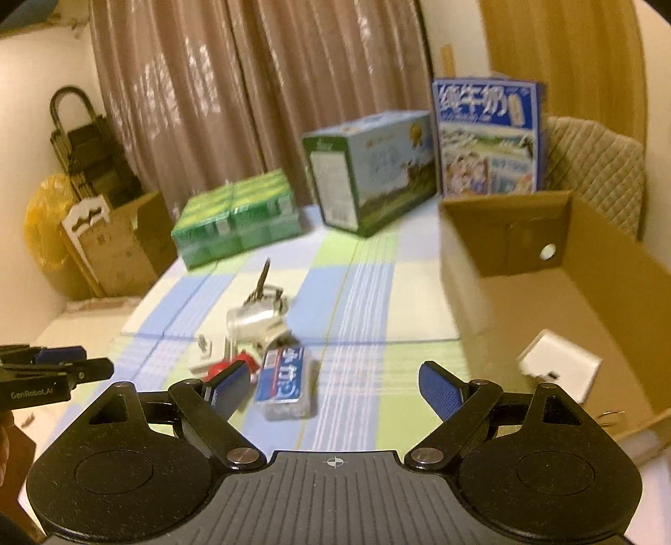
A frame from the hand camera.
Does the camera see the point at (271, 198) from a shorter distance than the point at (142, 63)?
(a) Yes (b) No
(a)
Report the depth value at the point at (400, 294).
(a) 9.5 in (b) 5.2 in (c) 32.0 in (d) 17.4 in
(d)
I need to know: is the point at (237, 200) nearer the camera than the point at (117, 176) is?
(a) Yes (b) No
(a)
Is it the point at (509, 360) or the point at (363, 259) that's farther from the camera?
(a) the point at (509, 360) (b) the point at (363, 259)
(b)
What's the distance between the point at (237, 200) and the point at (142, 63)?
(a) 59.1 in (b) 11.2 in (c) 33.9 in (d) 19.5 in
(a)
